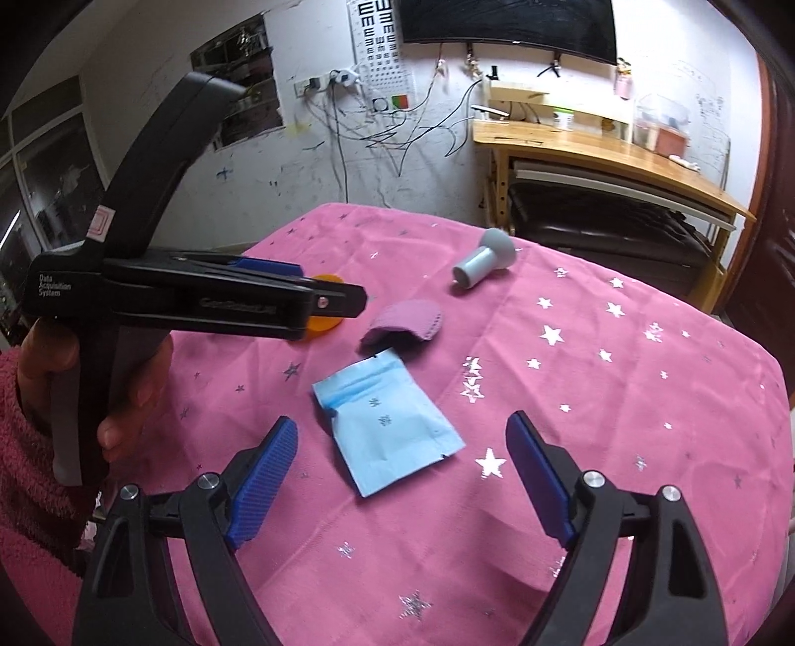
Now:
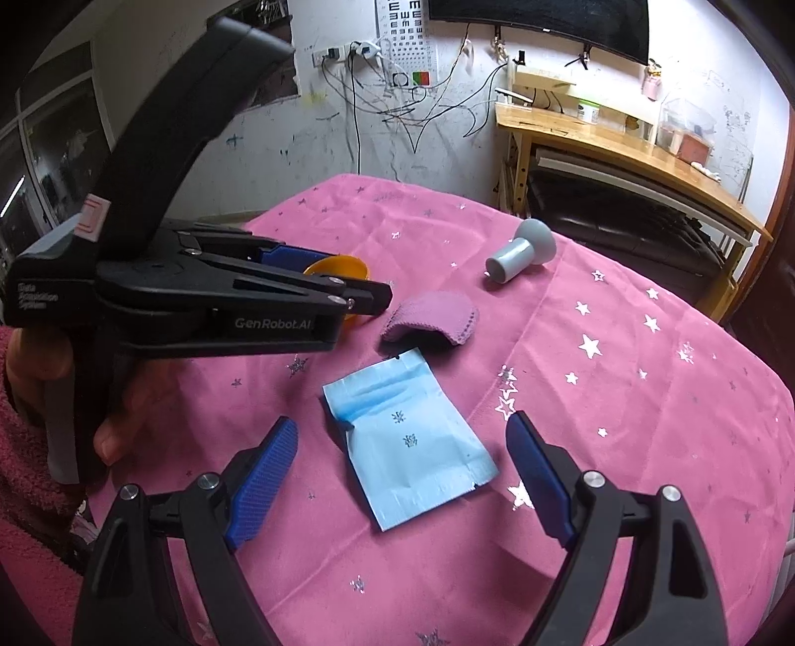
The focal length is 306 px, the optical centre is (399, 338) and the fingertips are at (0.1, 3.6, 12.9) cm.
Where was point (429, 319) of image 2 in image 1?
[400, 322]
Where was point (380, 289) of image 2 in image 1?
[354, 291]
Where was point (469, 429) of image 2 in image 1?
[437, 410]
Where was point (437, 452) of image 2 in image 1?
[408, 429]
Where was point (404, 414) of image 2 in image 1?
[379, 399]
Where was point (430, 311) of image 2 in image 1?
[401, 315]
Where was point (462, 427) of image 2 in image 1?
[430, 408]
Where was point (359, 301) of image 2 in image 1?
[333, 301]
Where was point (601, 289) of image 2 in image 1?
[564, 284]
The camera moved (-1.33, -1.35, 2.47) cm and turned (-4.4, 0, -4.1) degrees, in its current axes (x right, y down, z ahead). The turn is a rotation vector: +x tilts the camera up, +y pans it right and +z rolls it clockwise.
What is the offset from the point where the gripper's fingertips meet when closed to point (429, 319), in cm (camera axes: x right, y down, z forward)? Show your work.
Match in image 1: (400, 322)
Lens distortion: small
With the camera's turn undone = (400, 322) rotated by (4.4, 0, 4.1) degrees = (402, 298)
Parallax in x = 402 − 429 = -27 px
Pixels from centre = 402 − 399 = 3 px
Depth = (focal length × move right − pixels from centre × move ahead) ÷ parallax = (306 × (-1.33) − 3 × 2.47) ÷ (-27) = (-406.98 − 7.41) ÷ (-27) = -414.39 ÷ (-27) = 15.3 cm
Right of the camera = (x − centre x) × depth ÷ focal length = (429 − 399) × 15.3 ÷ 306 = 1.5 cm
Down from the camera = (y − centre y) × depth ÷ focal length = (319 − 338) × 15.3 ÷ 306 = -0.9 cm
From the fingertips = (right, down, depth) − fingertips = (1.5, -0.9, 15.3) − (0.1, 3.6, 12.9) = (1.4, -4.5, 2.4) cm
Between the fingers? no
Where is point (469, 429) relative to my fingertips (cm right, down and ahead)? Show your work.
Match in image 1: (437, 410)
Lens distortion: small
With the camera's turn undone = (437, 410) rotated by (4.4, 0, 4.1) degrees = (432, 388)
Parallax in y = 388 − 429 = -41 px
Pixels from centre = 388 − 338 = 50 px
Depth = (focal length × move down − pixels from centre × move ahead) ÷ parallax = (306 × (-1.35) − 50 × 2.47) ÷ (-41) = (-413.1 − 123.5) ÷ (-41) = -536.6 ÷ (-41) = 13.1 cm
Right of the camera ≈ 3.2 cm
Down from the camera ≈ 4.1 cm
From the fingertips = (right, down, depth) − fingertips = (3.2, 4.1, 13.1) − (0.1, 3.6, 12.9) = (3.1, 0.5, 0.2) cm
Between the fingers? maybe
